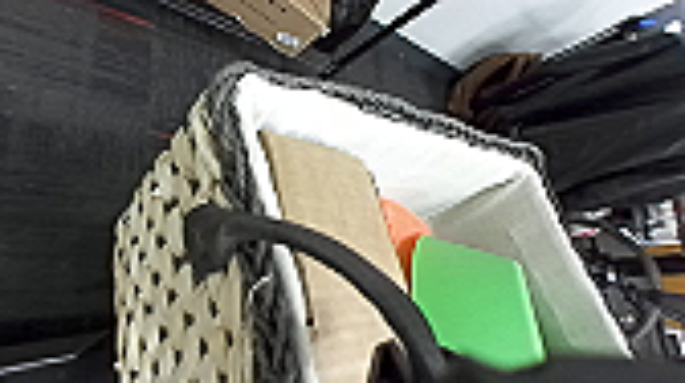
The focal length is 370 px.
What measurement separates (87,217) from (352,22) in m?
0.751

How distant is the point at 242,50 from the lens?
38.92 inches

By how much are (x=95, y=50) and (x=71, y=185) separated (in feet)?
0.950

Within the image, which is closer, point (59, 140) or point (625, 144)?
point (59, 140)

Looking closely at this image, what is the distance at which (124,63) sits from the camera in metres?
0.774

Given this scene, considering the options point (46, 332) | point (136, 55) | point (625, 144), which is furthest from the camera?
point (625, 144)

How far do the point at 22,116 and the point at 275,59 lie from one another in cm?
62.2

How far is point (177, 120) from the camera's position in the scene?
829mm

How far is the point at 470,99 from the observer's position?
166.8cm

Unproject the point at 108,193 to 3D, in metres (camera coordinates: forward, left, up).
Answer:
(0.700, 0.442, 0.015)

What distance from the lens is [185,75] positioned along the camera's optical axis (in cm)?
86.4

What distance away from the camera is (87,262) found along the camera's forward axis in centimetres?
65.4

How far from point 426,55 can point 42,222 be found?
154.3cm

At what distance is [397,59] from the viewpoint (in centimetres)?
149.1

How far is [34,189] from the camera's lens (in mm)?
625

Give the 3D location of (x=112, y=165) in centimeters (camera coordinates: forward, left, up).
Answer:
(71.5, 44.3, 7.2)

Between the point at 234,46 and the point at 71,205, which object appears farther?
the point at 234,46
